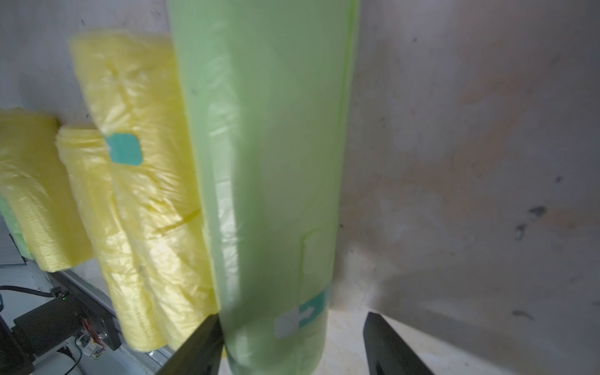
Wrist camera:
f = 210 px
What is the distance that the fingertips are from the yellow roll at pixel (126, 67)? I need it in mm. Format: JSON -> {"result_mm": 105}
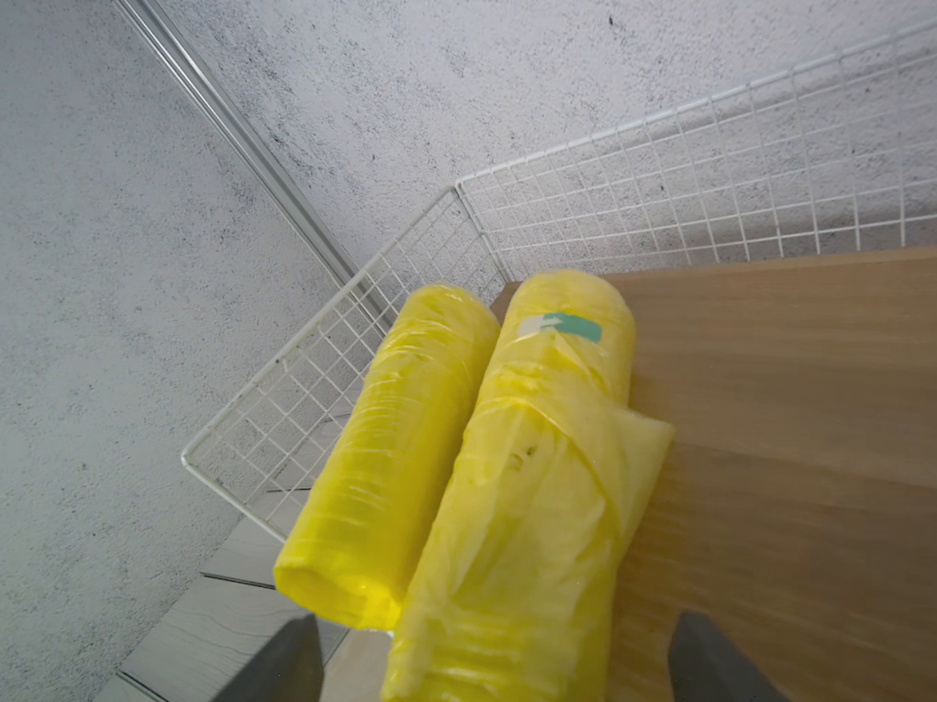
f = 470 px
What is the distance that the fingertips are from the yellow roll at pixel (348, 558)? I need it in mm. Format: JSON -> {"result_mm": 70}
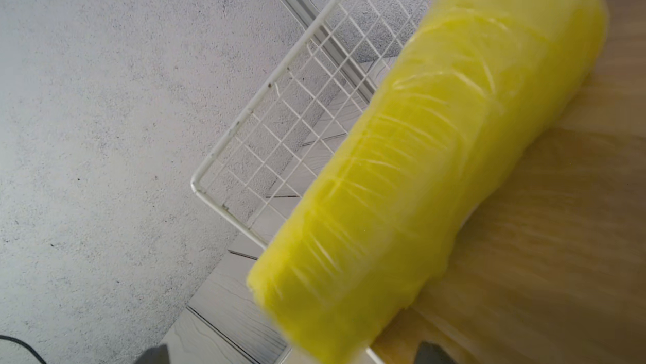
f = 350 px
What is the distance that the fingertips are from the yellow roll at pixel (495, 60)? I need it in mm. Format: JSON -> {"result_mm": 97}
